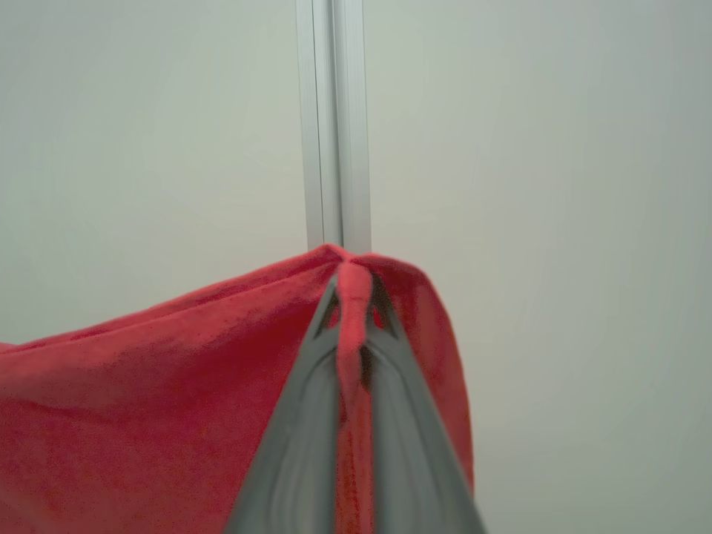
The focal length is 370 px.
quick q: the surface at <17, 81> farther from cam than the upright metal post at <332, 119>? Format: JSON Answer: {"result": true}
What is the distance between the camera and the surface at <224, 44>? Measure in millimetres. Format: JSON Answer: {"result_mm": 409}
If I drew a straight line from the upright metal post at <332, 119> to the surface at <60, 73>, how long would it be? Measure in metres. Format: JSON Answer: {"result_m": 0.380}
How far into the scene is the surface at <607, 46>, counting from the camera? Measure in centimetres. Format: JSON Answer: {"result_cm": 31.2}
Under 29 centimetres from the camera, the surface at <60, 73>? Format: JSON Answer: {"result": false}
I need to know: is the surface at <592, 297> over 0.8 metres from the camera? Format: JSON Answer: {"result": false}
